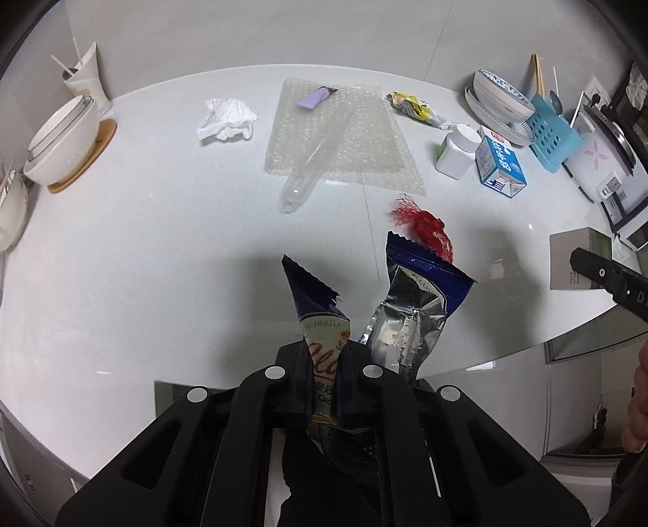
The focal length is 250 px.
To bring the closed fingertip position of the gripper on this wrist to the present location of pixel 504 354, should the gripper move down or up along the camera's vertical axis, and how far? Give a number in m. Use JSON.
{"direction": "down", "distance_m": 0.057}

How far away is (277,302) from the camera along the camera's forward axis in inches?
7.92

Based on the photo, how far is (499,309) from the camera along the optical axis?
0.22 m

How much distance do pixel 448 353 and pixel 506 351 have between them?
0.08 metres

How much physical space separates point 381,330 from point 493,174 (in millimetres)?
308

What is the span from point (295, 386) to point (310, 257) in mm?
154

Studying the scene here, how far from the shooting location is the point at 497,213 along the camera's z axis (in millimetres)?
269

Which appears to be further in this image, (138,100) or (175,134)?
(138,100)

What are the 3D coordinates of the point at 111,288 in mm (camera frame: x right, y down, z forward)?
(-214, 22, 188)

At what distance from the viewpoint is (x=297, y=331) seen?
0.635 feet

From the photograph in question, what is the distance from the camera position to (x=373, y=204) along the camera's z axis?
248mm

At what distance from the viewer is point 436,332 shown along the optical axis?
0.297ft

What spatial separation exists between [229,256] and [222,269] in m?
0.01

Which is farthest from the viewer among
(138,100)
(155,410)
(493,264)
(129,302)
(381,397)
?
(138,100)

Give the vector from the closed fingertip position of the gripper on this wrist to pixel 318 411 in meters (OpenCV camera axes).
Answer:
(-0.001, 0.018, -0.050)

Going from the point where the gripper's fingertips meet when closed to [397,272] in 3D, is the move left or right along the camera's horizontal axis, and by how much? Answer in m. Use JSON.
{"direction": "right", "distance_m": 0.030}

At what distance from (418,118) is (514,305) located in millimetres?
299

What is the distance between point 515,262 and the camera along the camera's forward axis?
0.795ft

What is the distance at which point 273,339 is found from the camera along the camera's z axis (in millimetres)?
190

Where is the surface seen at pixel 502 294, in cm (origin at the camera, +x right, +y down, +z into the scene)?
(20.1, 3.1, 22.3)

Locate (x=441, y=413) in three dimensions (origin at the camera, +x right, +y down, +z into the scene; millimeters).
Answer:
(34, 42, 57)

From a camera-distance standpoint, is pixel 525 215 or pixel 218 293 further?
pixel 525 215

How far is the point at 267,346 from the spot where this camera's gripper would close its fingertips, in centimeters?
7.6

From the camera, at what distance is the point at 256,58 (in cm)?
35.2

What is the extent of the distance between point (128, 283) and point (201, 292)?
8.7 centimetres

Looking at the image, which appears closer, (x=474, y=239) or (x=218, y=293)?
(x=218, y=293)

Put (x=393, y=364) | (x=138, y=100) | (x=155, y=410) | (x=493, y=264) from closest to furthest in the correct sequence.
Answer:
1. (x=393, y=364)
2. (x=155, y=410)
3. (x=493, y=264)
4. (x=138, y=100)
